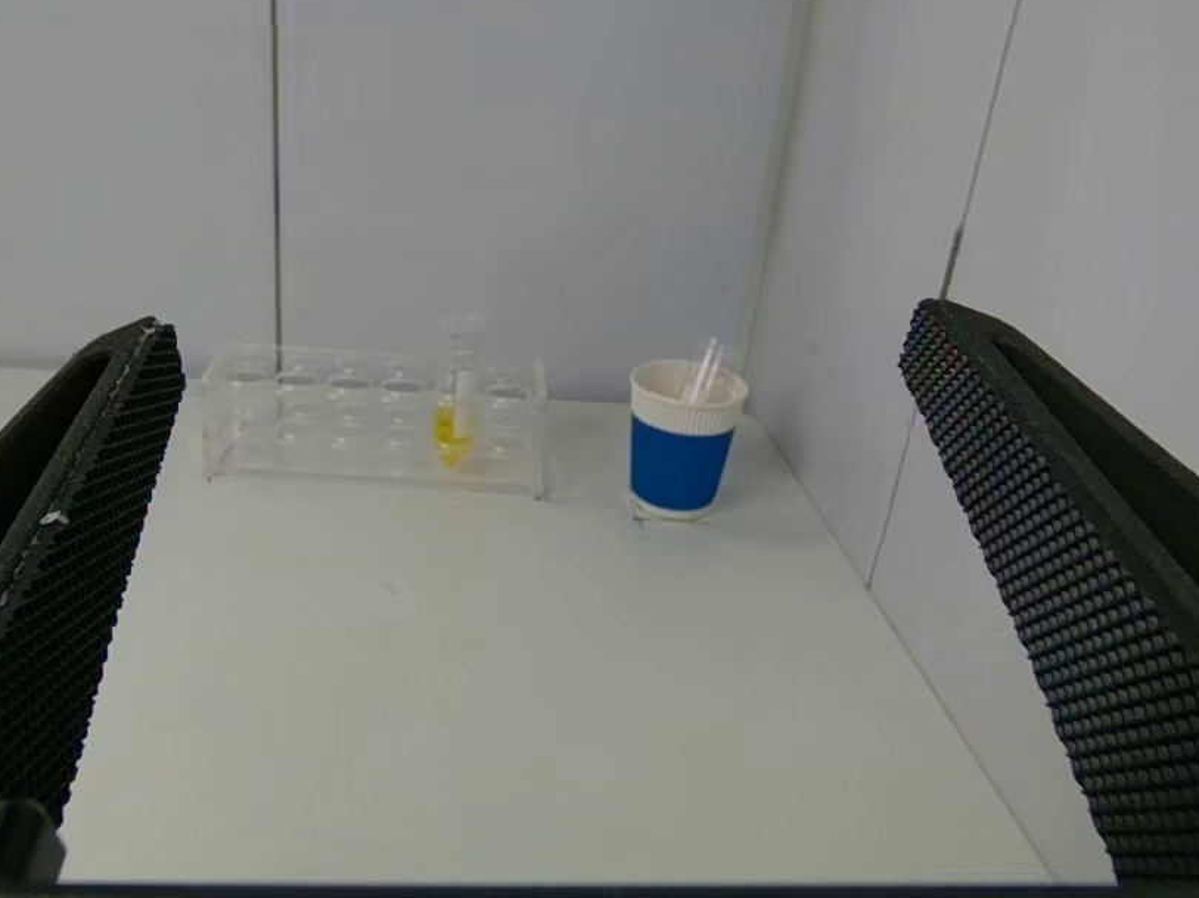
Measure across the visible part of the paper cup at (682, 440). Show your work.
True size ≈ 6.4 cm
Opposite edges: (632, 439), (731, 441)
Size in pixels = sqrt((731 - 632)^2 + (441 - 439)^2) = 99 px
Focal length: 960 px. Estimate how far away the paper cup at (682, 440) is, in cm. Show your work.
Distance = focal length * true size / size in pixels = 960 * 6.4 / 99 = 62.1 cm
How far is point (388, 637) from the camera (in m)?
0.521
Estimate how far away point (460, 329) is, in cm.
78.3
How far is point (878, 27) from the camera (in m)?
0.614
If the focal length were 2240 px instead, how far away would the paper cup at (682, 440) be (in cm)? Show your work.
Distance = focal length * true size / size in pixels = 2240 * 6.4 / 99 = 144.8 cm
